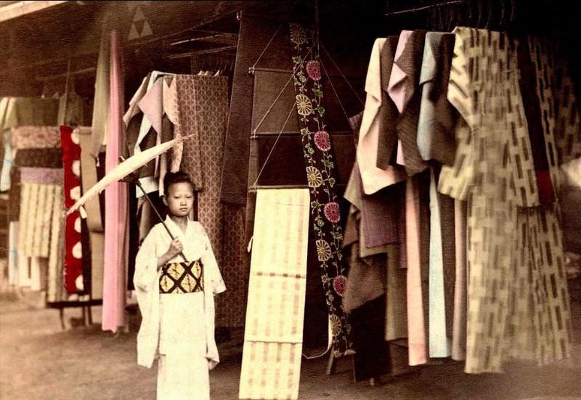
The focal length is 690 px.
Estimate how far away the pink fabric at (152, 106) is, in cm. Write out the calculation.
Edge pixels: (159, 77), (159, 136)
Actual span ≈ 38.4 cm
Apparent span = 136 - 77 = 59 px
Depth = focal length × actual span / apparent span = 690 × 38.4 / 59 = 449.1 cm
